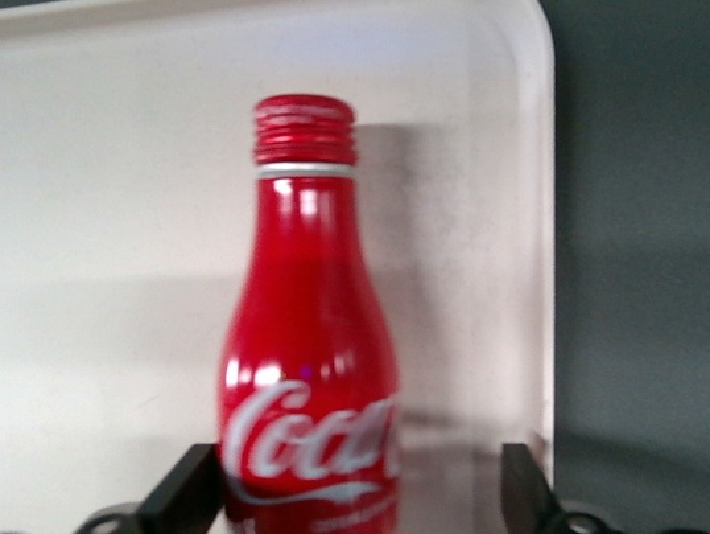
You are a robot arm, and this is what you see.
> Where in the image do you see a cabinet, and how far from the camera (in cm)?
not visible
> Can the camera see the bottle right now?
yep
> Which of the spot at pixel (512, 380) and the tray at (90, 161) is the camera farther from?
tray at (90, 161)
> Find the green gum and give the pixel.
no green gum in view
